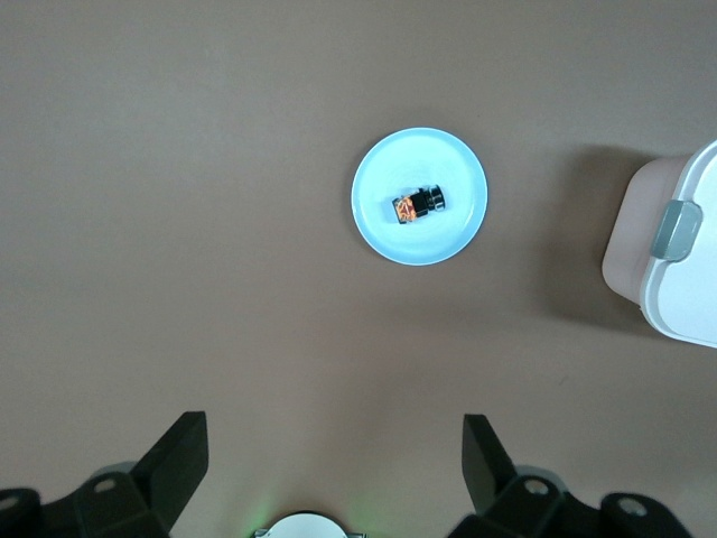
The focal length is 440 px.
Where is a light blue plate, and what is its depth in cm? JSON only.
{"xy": [417, 157], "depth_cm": 59.1}
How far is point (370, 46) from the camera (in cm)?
56.8
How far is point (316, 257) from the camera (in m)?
0.628
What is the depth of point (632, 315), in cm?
65.6
